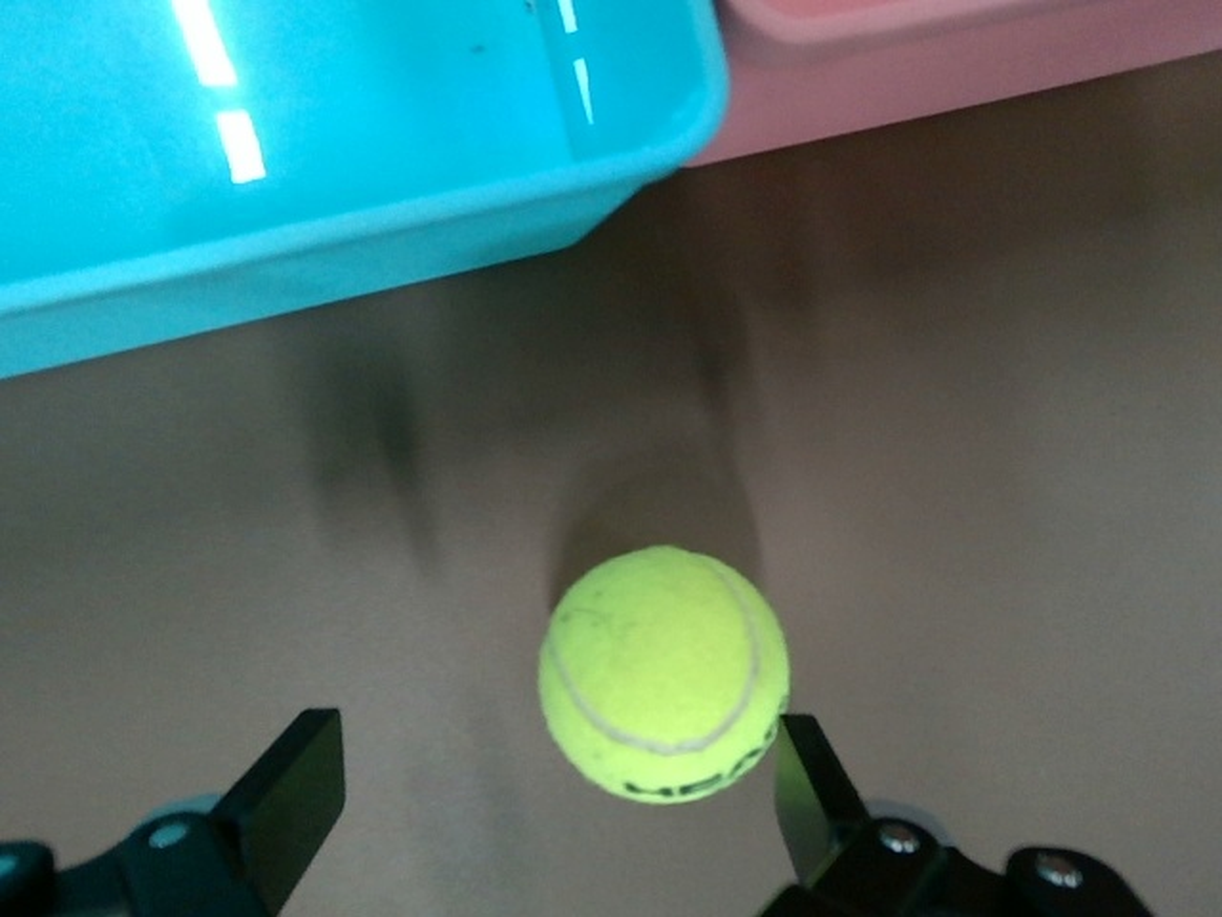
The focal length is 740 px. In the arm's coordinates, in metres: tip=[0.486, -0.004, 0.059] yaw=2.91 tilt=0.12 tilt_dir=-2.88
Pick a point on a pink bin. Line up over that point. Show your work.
Pink bin: at (821, 67)
Spot straight below the gripper: (564, 714)
Gap right in the image: about 0.050 m
Gap up in the image: about 0.137 m
Image right, in the arm's axes = (cos(yaw), sin(yaw)) = (cos(2.91), sin(2.91)) = (-0.973, 0.230)
Image up, in the arm's axes = (-sin(yaw), cos(yaw)) = (-0.230, -0.973)
Move = gap right * image right + gap up * image up = 0.050 * (-0.973, 0.230) + 0.137 * (-0.230, -0.973) = (-0.080, -0.122) m
Target = tip + move = (0.486, -0.004) + (-0.080, -0.122) = (0.406, -0.126) m
Length of the move = sqrt((-0.080)^2 + (-0.122)^2) = 0.146 m
Lined up before the move (within 0.02 m)? 0.146 >= 0.02, so no
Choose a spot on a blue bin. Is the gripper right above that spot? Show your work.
Blue bin: at (222, 163)
Spot straight below the gripper: (564, 714)
Gap right in the image: about -0.091 m
Gap up in the image: about 0.142 m
Image right, in the arm's axes = (cos(yaw), sin(yaw)) = (cos(2.91), sin(2.91)) = (-0.973, 0.230)
Image up, in the arm's axes = (-sin(yaw), cos(yaw)) = (-0.230, -0.973)
Move = gap right * image right + gap up * image up = -0.091 * (-0.973, 0.230) + 0.142 * (-0.230, -0.973) = (0.056, -0.159) m
Target = tip + move = (0.486, -0.004) + (0.056, -0.159) = (0.542, -0.163) m
Length of the move = sqrt(0.056^2 + (-0.159)^2) = 0.169 m
Lined up (within 0.02 m)? 0.169 >= 0.02, so no
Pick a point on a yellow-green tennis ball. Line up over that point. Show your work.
Yellow-green tennis ball: at (663, 660)
Spot straight below the gripper: (564, 714)
Gap right in the image: about 0.022 m
Gap up in the image: about 0.014 m
Image right, in the arm's axes = (cos(yaw), sin(yaw)) = (cos(2.91), sin(2.91)) = (-0.973, 0.230)
Image up, in the arm's axes = (-sin(yaw), cos(yaw)) = (-0.230, -0.973)
Move = gap right * image right + gap up * image up = 0.022 * (-0.973, 0.230) + 0.014 * (-0.230, -0.973) = (-0.025, -0.009) m
Target = tip + move = (0.486, -0.004) + (-0.025, -0.009) = (0.461, -0.013) m
Length of the move = sqrt((-0.025)^2 + (-0.009)^2) = 0.027 m
Lined up before the move (within 0.02 m)? 0.027 >= 0.02, so no
